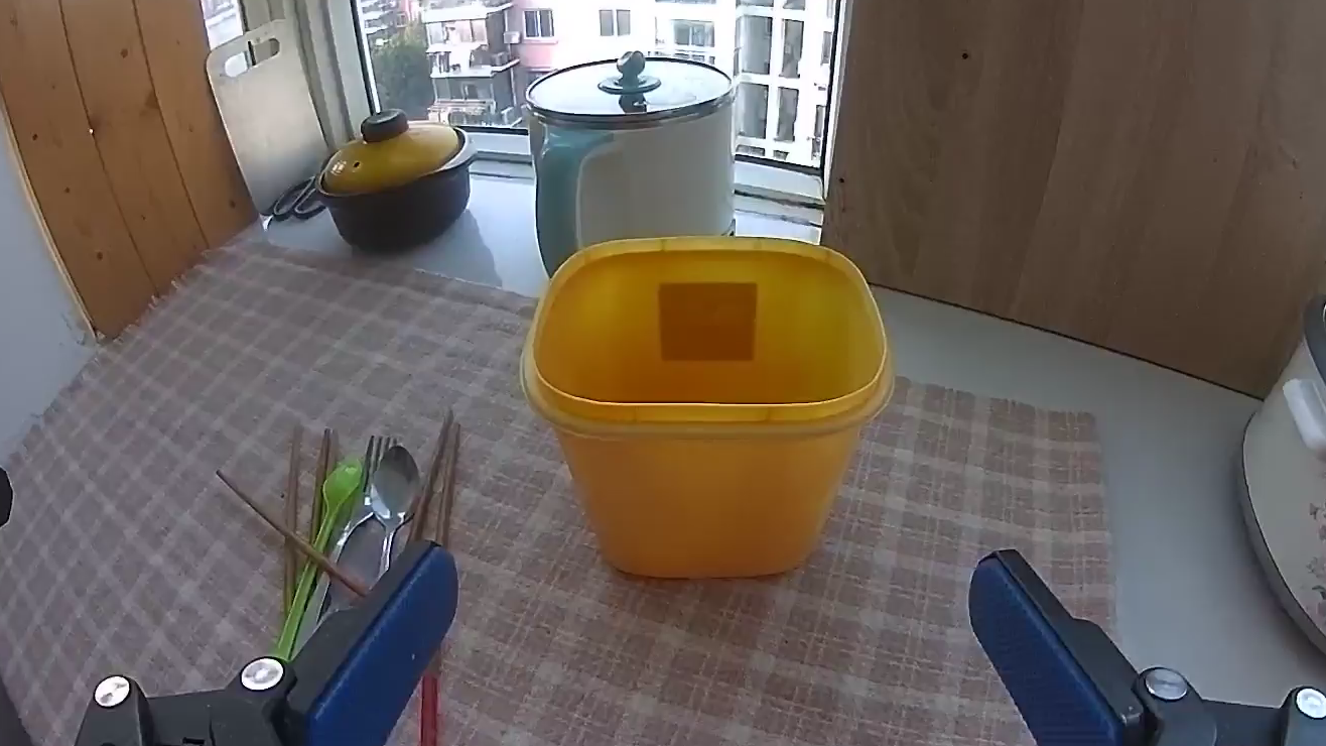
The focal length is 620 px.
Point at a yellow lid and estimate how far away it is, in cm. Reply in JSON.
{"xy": [398, 148], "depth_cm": 51.4}
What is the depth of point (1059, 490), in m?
0.35
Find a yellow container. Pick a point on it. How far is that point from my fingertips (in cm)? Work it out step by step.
Where the fingertips would meet: pixel (714, 536), depth ≈ 12.9 cm
Yellow container: pixel (705, 380), depth ≈ 34.6 cm
Ahead = object depth − fingertip depth = 34.6 − 12.9 = 21.7 cm
Right of the fingertips ≈ -0.3 cm
Down from the fingertips ≈ -2.8 cm
Straight-line distance = √(ahead² + right² + down²) = √(21.7² + (-0.3)² + (-2.8)²) = 21.9 cm
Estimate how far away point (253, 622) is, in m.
0.27
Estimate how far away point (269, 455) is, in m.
0.36
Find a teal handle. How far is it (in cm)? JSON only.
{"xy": [560, 157], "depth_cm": 39.5}
